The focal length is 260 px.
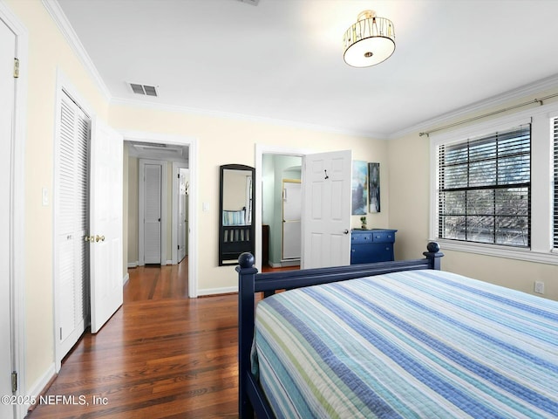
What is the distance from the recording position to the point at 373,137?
453 cm

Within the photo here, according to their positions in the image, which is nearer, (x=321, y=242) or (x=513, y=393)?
(x=513, y=393)

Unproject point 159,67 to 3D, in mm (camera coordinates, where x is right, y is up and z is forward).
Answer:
(-1135, 1351, 2469)

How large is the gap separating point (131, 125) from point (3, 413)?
2.86 metres

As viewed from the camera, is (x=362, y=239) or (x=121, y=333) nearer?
(x=121, y=333)

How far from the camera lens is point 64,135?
2.08 meters

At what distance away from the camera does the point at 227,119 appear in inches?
142

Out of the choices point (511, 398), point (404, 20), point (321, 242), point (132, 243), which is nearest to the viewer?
point (511, 398)

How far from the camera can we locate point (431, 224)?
3816mm

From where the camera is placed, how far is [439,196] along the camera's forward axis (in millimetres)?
3768

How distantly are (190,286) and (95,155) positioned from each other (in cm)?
190

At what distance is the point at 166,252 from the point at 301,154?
3508mm

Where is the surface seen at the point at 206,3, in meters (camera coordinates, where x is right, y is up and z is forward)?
(-0.48, 1.35, 1.70)

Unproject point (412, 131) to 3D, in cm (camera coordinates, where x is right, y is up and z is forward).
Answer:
(214, 125, 413)

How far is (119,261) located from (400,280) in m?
3.02

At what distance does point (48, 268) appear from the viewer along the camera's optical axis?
1.74 m

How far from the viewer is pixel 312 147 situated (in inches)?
161

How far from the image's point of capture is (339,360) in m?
0.75

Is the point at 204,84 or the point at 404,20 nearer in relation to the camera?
the point at 404,20

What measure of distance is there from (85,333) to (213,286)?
4.75 feet

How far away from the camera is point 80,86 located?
229 cm

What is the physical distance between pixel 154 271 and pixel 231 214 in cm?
239

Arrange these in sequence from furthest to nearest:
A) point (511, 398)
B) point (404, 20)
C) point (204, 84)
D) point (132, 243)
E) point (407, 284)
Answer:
point (132, 243) > point (204, 84) > point (404, 20) > point (407, 284) > point (511, 398)
